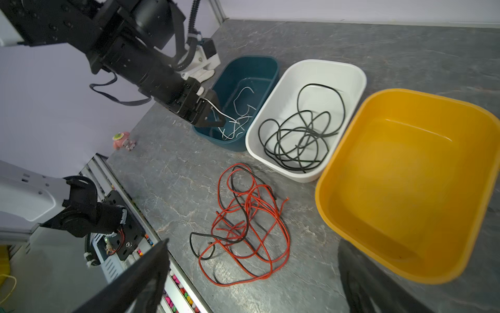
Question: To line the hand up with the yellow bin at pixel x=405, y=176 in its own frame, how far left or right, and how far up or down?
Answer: Move the gripper 252mm to the right and 76mm down.

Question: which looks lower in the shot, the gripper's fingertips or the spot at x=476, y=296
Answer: The spot at x=476, y=296 is lower in the shot.

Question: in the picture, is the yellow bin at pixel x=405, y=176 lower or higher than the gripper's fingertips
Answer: In the picture, the yellow bin at pixel x=405, y=176 appears higher than the gripper's fingertips.

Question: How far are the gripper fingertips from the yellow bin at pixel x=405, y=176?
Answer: Close to 315mm.

